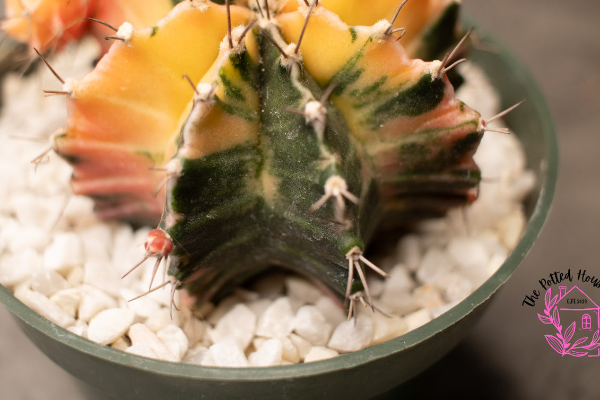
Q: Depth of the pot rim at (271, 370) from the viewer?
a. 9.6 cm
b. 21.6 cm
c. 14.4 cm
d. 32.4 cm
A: c
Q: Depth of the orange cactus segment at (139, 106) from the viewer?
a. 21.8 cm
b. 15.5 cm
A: b
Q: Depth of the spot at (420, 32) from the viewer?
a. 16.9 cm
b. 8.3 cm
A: a
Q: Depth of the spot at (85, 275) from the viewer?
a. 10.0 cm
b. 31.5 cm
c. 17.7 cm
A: c
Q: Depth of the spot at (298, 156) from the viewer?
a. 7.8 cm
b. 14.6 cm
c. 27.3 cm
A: b
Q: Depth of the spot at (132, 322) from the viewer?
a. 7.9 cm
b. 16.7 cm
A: b
